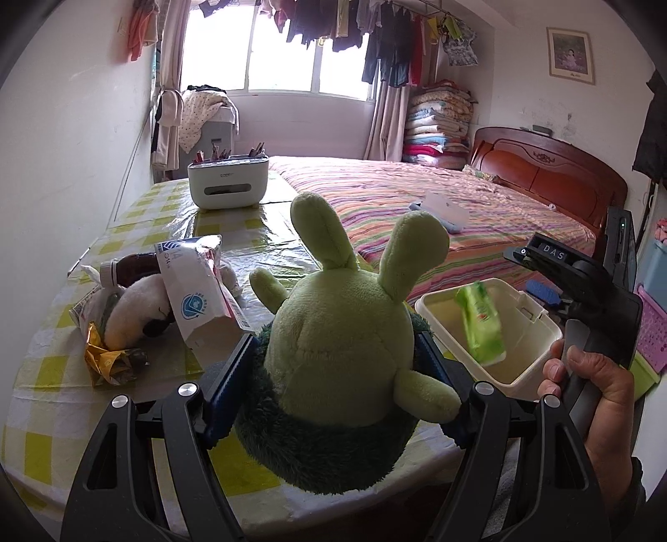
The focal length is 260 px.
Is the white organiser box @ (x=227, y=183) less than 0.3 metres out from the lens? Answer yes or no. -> no
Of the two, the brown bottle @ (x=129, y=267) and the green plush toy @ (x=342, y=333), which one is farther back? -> brown bottle
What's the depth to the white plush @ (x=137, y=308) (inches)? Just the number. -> 7.5
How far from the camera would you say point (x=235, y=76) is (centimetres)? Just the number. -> 193.0
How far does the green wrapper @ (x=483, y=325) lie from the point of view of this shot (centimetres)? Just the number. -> 26.8
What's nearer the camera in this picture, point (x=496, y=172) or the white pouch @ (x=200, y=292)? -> white pouch @ (x=200, y=292)
